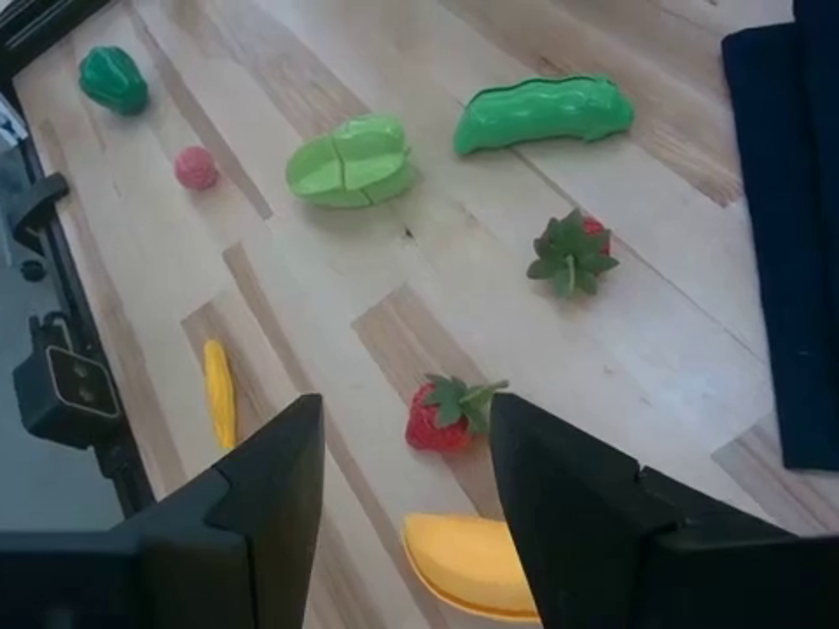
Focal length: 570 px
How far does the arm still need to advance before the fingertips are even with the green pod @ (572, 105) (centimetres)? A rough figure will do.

22 centimetres

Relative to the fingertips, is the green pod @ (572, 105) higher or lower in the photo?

higher

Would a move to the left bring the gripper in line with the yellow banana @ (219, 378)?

yes

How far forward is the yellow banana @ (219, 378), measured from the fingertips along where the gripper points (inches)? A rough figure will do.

7 inches

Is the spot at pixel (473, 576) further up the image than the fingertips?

no

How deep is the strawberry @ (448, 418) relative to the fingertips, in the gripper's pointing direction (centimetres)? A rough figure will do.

11 centimetres

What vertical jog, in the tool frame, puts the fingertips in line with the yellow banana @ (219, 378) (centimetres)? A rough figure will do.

down: 9 centimetres

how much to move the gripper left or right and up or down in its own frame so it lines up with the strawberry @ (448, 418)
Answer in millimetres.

right: 28 millimetres; down: 67 millimetres

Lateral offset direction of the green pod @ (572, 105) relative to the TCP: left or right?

right

